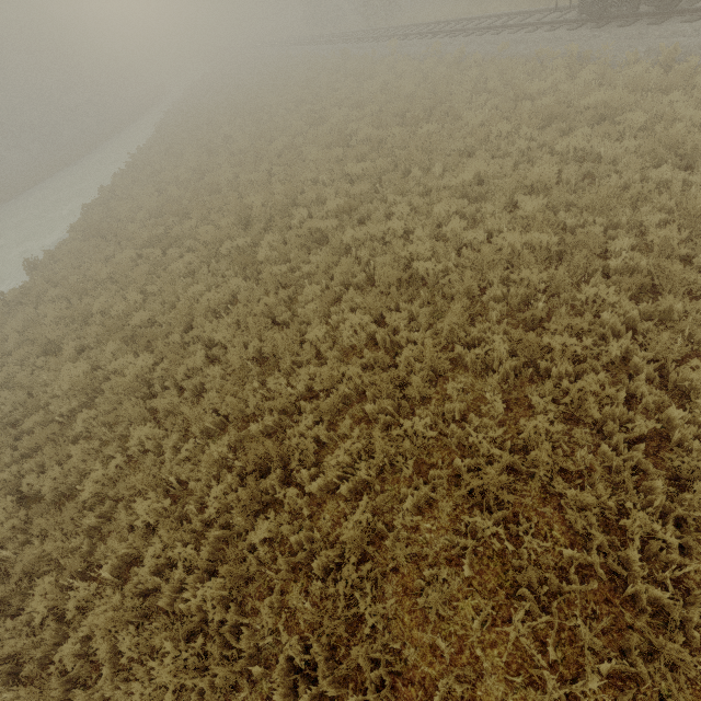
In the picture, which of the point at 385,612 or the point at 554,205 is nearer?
the point at 385,612

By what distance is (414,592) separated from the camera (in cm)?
419

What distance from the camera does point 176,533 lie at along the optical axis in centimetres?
515

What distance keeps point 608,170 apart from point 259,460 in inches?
371

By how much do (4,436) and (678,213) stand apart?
47.4 ft

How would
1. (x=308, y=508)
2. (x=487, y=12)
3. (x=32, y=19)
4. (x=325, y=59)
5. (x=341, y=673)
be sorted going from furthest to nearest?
(x=32, y=19) → (x=325, y=59) → (x=487, y=12) → (x=308, y=508) → (x=341, y=673)

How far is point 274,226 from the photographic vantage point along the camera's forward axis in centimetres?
1066

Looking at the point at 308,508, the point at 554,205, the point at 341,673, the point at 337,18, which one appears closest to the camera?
the point at 341,673

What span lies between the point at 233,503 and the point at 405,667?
9.96 feet

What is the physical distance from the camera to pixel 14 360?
1050 cm

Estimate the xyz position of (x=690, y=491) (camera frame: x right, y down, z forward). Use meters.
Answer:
(3.68, 1.52, 3.79)

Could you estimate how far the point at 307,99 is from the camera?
19.4m

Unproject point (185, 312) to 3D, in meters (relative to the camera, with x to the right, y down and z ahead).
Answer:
(-4.26, -0.98, 9.05)

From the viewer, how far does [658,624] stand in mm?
3424

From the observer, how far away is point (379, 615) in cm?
410

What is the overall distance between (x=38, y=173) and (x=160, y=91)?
29.7 m

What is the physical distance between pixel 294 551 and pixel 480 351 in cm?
406

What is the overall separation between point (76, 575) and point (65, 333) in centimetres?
806

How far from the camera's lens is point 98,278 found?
12500mm

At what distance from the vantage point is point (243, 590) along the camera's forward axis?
4.68 meters

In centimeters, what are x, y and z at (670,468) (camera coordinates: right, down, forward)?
(383, 141, 419)

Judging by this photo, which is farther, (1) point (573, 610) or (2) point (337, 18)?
(2) point (337, 18)

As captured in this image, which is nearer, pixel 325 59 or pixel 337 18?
pixel 325 59
